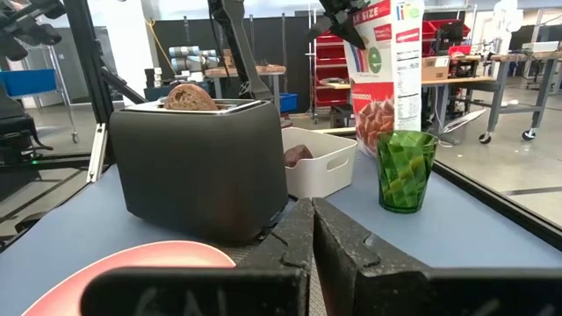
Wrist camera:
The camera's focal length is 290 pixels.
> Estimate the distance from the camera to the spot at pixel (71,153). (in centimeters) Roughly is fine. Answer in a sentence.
The spot at pixel (71,153) lies at roughly 76 cm from the camera.
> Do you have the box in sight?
Yep
